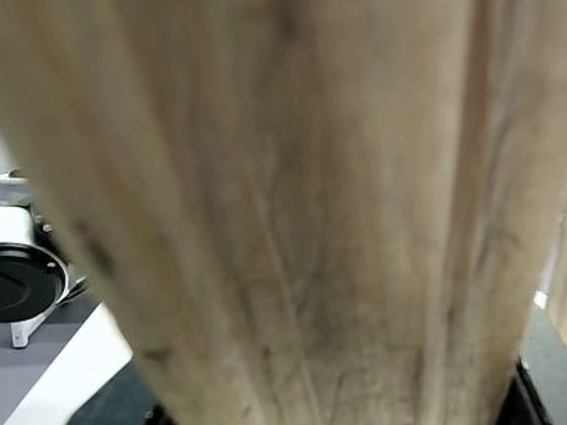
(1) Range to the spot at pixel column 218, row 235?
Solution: Maybe 6.4 cm.
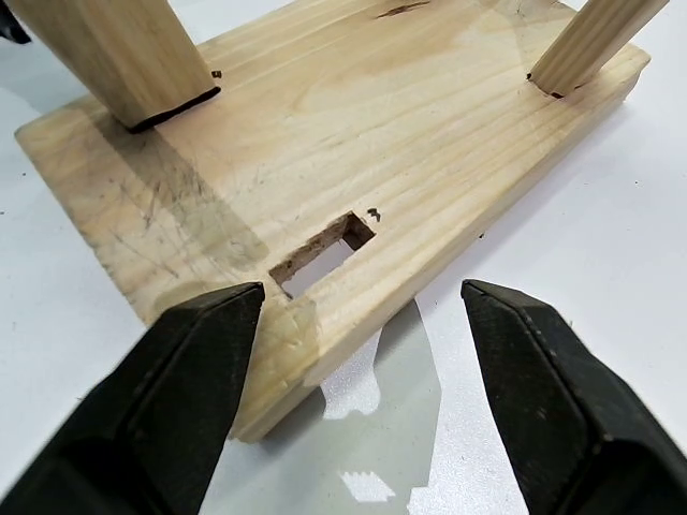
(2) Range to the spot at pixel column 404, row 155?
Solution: Maybe 14.1 cm.
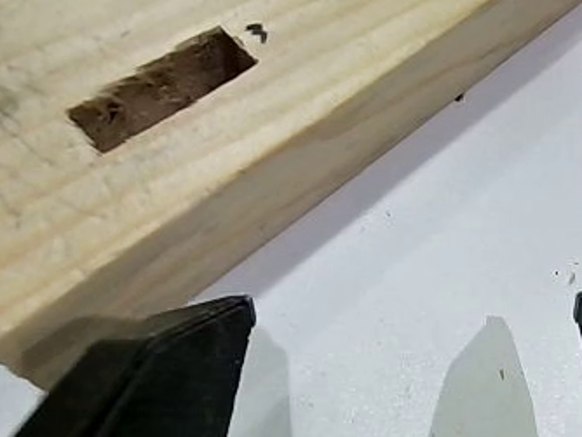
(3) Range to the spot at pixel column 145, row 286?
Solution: Maybe 10.7 cm.
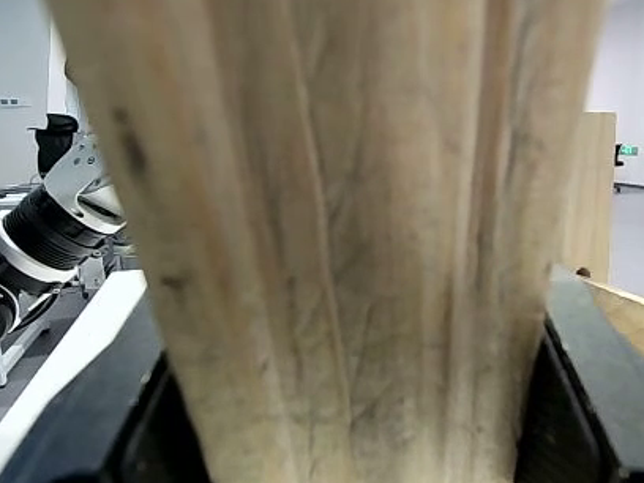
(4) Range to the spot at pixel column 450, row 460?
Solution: Maybe 6.8 cm.
